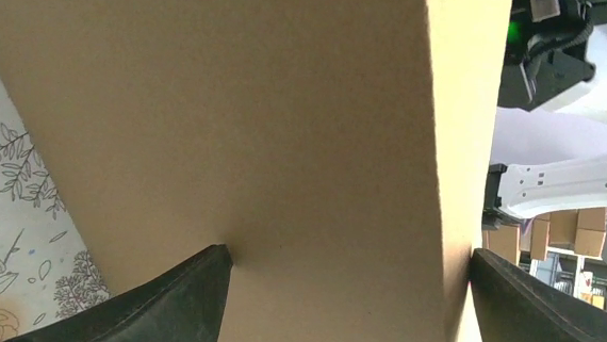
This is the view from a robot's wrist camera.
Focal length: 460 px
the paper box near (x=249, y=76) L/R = Left
